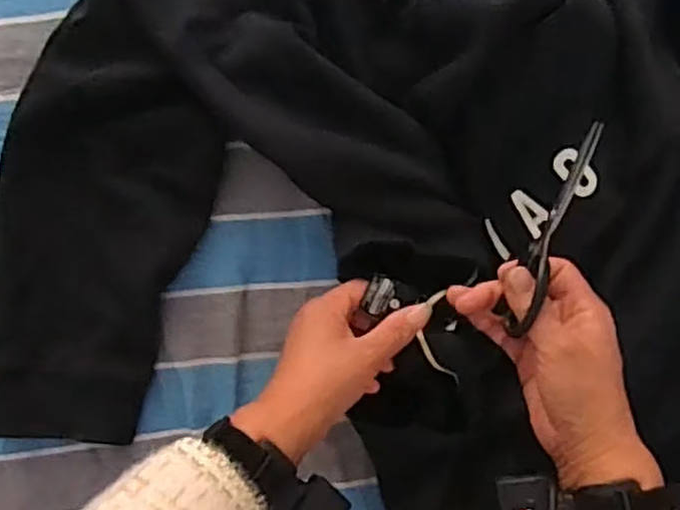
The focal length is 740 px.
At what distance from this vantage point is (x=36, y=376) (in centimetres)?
54.4

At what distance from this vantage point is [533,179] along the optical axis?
509 millimetres

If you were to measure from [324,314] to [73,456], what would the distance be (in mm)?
246

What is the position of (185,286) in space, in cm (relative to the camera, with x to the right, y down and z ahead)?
(-11.5, 2.5, 54.9)

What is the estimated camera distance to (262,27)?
53.2 cm

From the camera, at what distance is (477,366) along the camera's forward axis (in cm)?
52.6

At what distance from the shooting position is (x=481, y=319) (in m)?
0.535

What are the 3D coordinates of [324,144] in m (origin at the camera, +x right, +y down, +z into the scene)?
(-0.011, -0.074, 0.522)

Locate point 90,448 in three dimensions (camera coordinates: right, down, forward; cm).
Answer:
(-19.6, 15.4, 56.7)

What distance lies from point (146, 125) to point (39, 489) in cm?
29.0

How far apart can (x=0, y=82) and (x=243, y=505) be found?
0.370 m

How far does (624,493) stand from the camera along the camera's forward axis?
41.4 cm

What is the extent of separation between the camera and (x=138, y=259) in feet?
1.783

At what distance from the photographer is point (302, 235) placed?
57.1 centimetres

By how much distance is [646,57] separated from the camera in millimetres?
518
